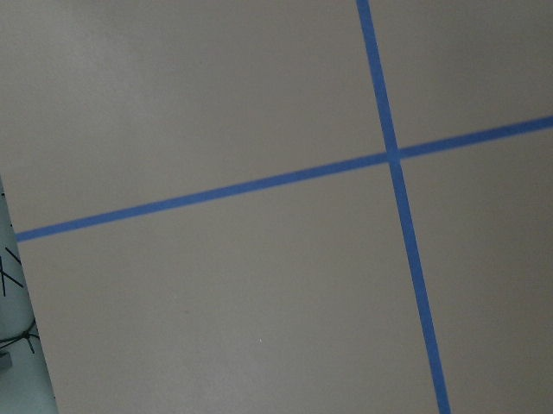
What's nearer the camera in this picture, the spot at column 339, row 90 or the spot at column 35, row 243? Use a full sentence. For the spot at column 339, row 90 versus the spot at column 35, row 243, closer to the camera is the spot at column 339, row 90.
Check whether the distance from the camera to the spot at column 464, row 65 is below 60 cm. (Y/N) Y
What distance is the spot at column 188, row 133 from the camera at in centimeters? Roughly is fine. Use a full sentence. The distance from the camera to the spot at column 188, row 133 is 38 cm.
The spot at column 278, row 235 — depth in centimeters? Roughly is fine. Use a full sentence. The spot at column 278, row 235 sits 38 cm from the camera.
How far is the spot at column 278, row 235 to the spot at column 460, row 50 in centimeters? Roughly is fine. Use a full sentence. distance from the spot at column 278, row 235 to the spot at column 460, row 50 is roughly 22 cm
